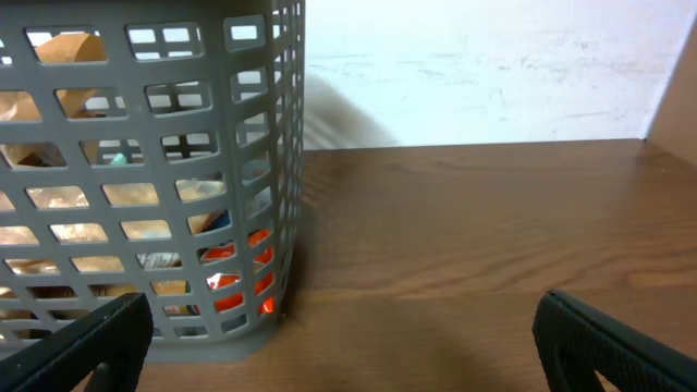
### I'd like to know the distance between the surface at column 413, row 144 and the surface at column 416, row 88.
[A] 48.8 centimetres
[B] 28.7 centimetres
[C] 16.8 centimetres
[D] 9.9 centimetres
D

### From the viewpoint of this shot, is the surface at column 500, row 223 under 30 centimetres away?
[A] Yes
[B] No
B

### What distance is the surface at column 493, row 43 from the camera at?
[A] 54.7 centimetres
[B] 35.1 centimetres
A

